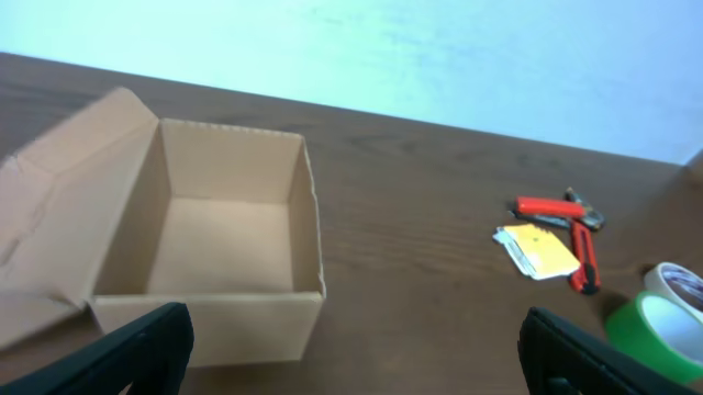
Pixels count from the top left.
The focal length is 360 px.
| closer: the point at (394, 232) or the point at (369, 49) | The point at (394, 232) |
| the point at (347, 38) depth from viewpoint | 56.2 centimetres |
| real distance the point at (487, 192) to the point at (650, 356) | 28.1 centimetres |
| distance camera to the point at (487, 192) | 56.5 centimetres |
| the point at (547, 63) depth from viewpoint | 64.1 centimetres |
